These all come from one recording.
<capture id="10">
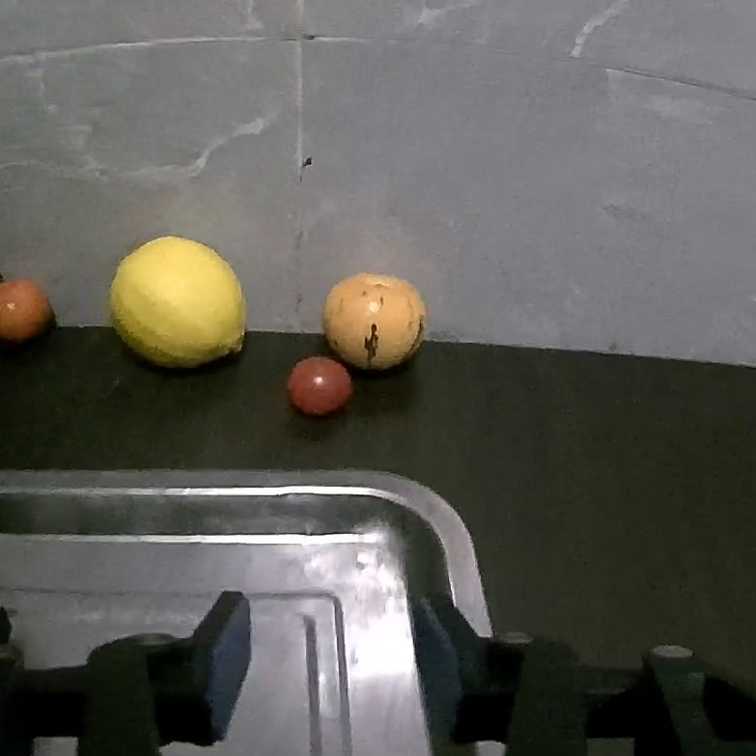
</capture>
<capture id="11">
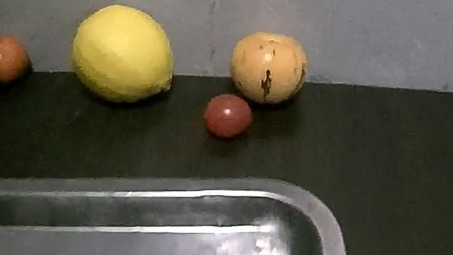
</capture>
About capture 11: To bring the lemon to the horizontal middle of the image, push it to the right.
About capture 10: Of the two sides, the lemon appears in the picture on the left.
